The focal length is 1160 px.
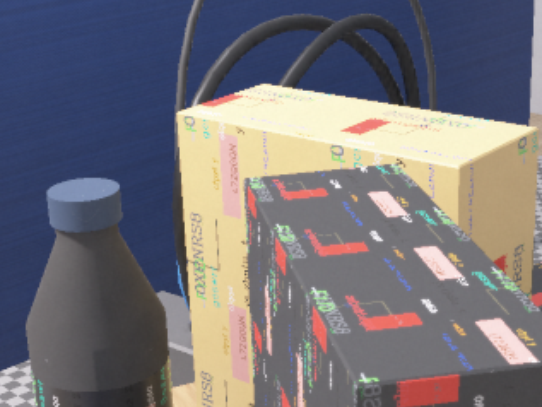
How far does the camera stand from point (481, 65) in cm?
134.4

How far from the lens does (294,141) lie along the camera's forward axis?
486 millimetres

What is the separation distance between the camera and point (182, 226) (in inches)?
25.60

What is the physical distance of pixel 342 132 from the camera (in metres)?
0.485

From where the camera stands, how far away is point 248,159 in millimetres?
506

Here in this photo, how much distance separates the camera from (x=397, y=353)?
0.287 metres

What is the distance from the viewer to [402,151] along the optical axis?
0.457 metres

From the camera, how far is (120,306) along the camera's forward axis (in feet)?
1.543

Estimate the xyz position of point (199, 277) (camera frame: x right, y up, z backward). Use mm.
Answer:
(-34, -35, -550)

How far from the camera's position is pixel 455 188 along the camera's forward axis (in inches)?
17.32
